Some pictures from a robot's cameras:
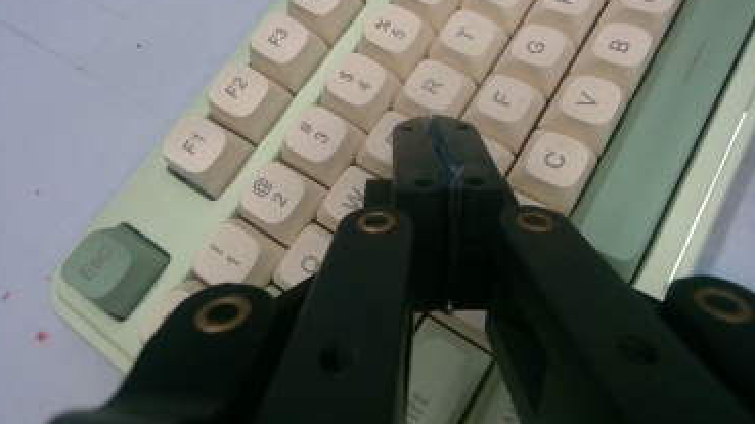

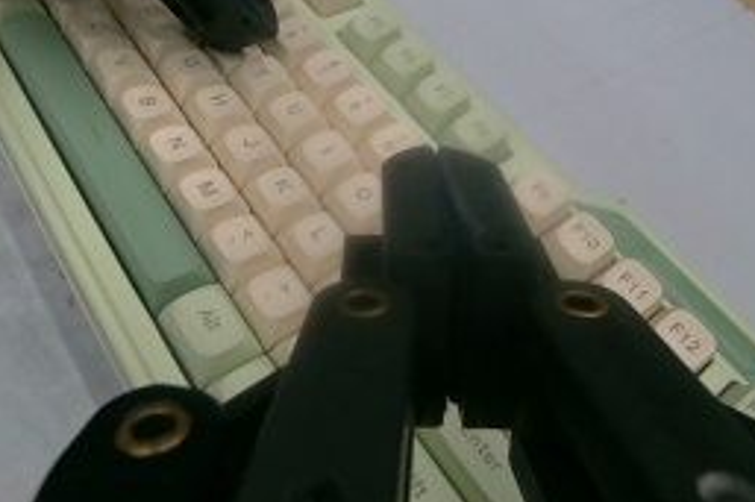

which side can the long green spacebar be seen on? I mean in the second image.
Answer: left
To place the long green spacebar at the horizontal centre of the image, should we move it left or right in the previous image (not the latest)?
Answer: left
